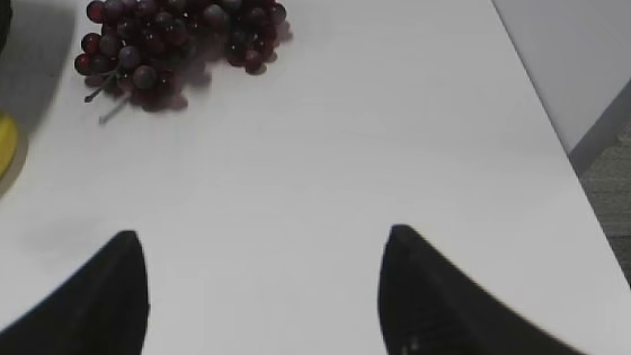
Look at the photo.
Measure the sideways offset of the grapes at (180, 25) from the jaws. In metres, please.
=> left: 0.055 meters
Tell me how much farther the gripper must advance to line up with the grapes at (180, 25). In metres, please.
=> 0.292 meters
